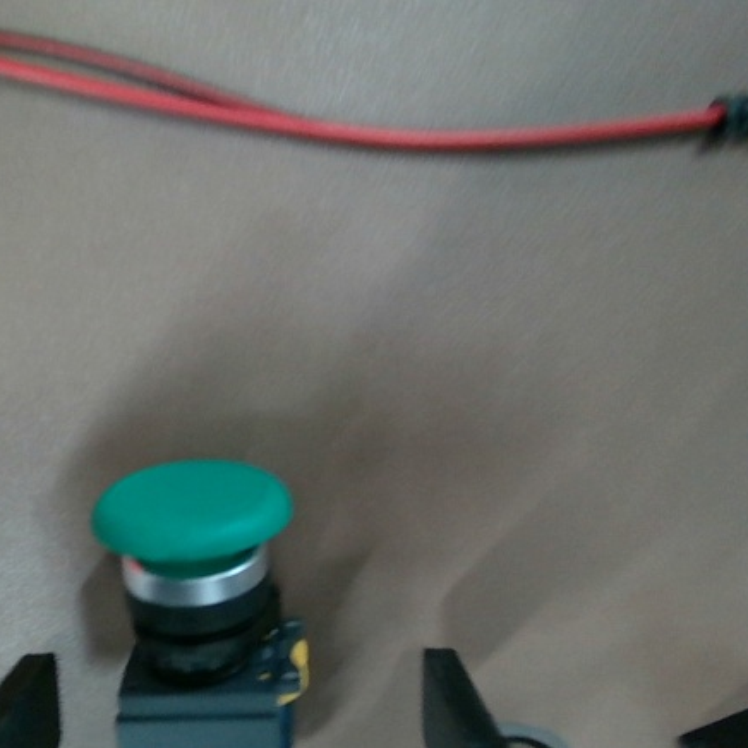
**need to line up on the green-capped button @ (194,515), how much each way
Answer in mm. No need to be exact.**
Jog 6 millimetres to the left and 48 millimetres up.

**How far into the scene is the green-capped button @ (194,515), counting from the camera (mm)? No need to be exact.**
Approximately 122 millimetres.

